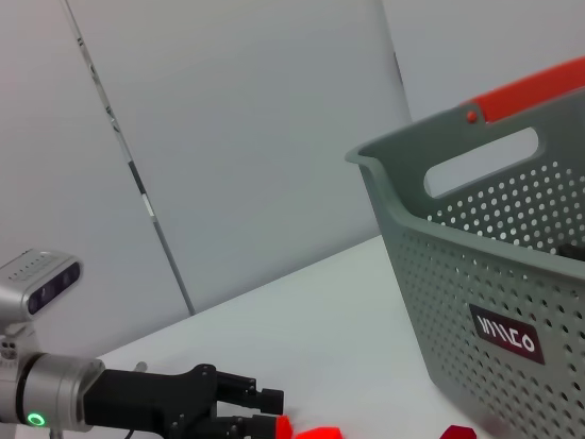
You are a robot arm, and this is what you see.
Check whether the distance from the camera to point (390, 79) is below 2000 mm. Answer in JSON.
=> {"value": true}
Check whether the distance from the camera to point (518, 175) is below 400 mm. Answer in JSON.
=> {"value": false}
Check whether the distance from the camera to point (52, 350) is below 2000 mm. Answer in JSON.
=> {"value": true}
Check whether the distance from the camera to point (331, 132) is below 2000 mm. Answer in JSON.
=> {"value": true}
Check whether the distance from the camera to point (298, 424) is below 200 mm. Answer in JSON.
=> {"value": false}
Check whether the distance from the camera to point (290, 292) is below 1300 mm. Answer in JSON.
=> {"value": true}
